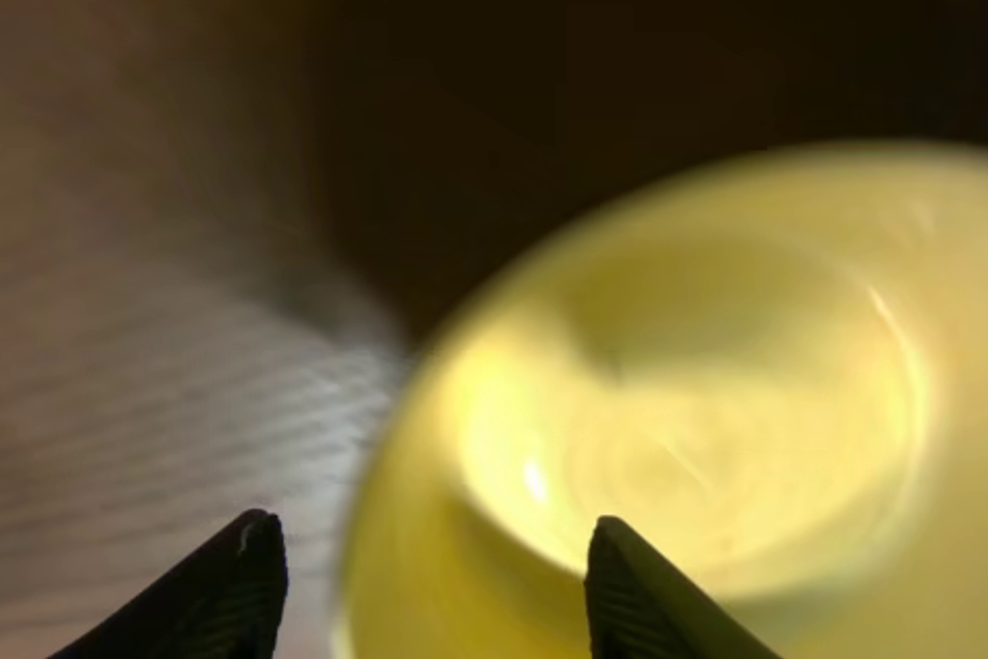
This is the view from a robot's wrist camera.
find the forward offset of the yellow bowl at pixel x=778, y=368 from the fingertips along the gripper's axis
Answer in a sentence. In the gripper's forward direction, the gap from the tips to the yellow bowl at pixel x=778, y=368 measures 2.6 centimeters.
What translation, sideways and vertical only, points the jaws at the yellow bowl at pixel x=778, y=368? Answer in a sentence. You point straight at the yellow bowl at pixel x=778, y=368 after moving 5.8 centimeters right and 1.8 centimeters up.
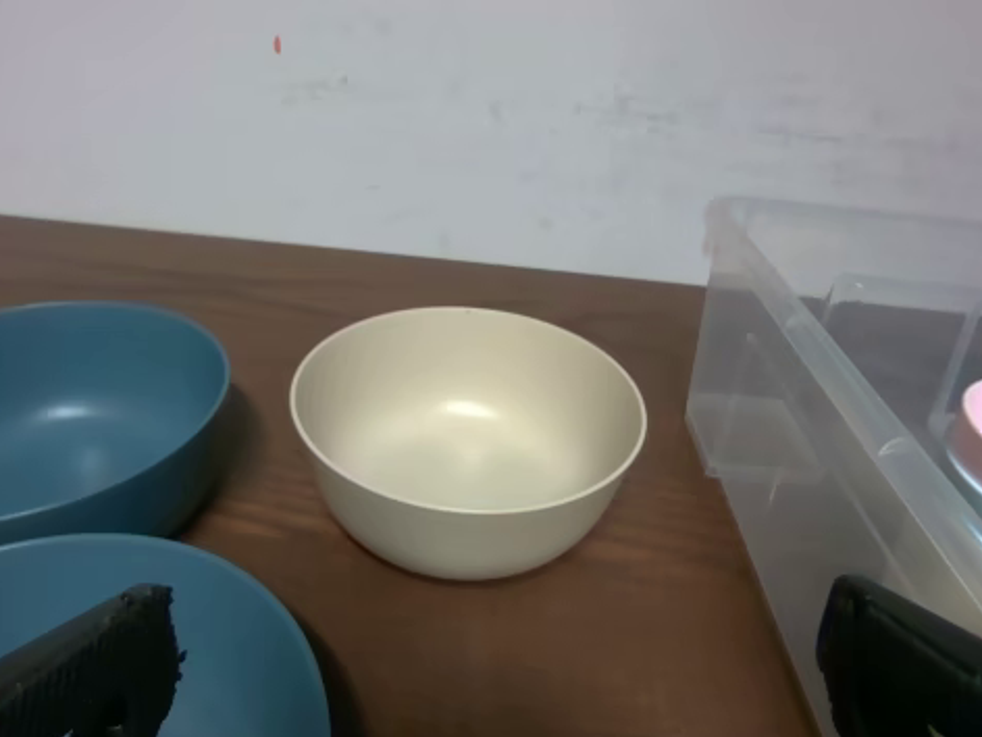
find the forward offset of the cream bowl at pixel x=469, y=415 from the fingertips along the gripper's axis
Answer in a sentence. In the gripper's forward direction, the gap from the tips to the cream bowl at pixel x=469, y=415 measures 27.8 centimeters.
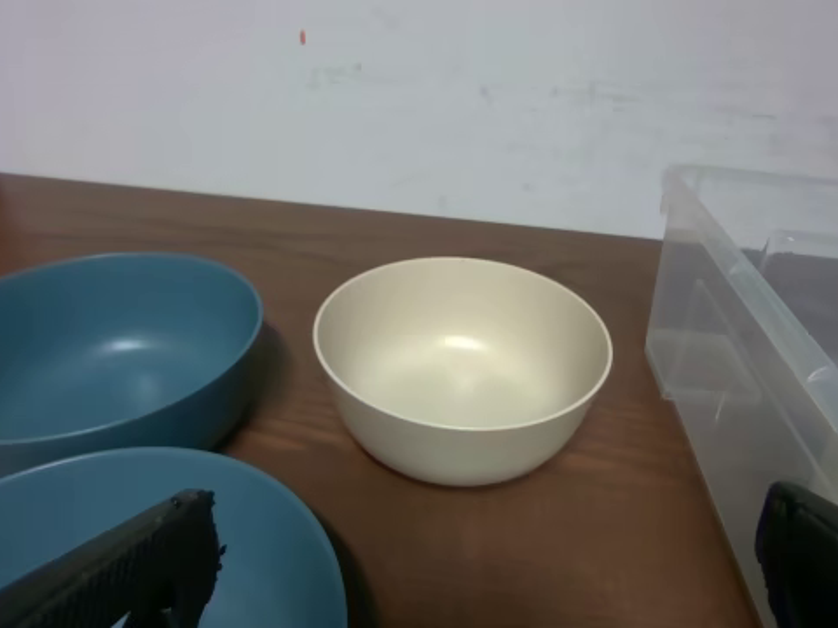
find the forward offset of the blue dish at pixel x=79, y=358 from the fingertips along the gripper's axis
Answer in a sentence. In the gripper's forward direction, the gap from the tips to the blue dish at pixel x=79, y=358 measures 23.6 centimeters.
